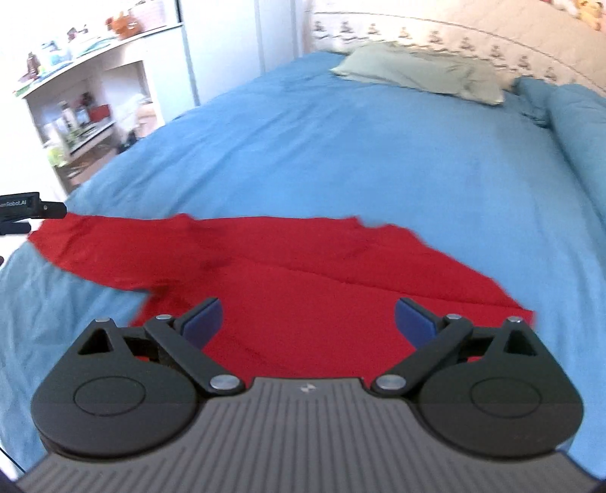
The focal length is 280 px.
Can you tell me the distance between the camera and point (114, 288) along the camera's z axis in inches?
12.63

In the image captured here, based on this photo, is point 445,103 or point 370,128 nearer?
point 370,128

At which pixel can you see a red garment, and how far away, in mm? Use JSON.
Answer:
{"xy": [303, 273], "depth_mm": 342}

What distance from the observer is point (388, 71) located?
34.58 inches

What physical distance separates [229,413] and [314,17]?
156.4 cm

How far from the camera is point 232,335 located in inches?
11.14

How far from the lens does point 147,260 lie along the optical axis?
1.155 feet

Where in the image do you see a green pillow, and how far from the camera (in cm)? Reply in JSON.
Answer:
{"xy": [420, 72], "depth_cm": 84.4}

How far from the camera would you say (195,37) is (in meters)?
0.779

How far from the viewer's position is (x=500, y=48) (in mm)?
831

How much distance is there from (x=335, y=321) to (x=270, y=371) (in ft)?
0.286

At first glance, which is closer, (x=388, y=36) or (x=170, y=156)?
(x=170, y=156)

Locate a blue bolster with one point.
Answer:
[575, 113]

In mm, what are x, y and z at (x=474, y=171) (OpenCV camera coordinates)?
(362, -158, 524)

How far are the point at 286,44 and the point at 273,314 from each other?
1.567 metres

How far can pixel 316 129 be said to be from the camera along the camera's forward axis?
2.084 ft

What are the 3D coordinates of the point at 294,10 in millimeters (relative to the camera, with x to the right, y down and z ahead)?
(-71, -1253, 1121)

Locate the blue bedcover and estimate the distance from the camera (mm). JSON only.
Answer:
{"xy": [341, 151], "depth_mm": 561}

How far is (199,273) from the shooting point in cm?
34.2

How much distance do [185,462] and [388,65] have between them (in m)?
1.159

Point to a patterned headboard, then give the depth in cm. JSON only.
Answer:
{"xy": [454, 34], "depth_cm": 89.5}

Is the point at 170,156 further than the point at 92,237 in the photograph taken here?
Yes
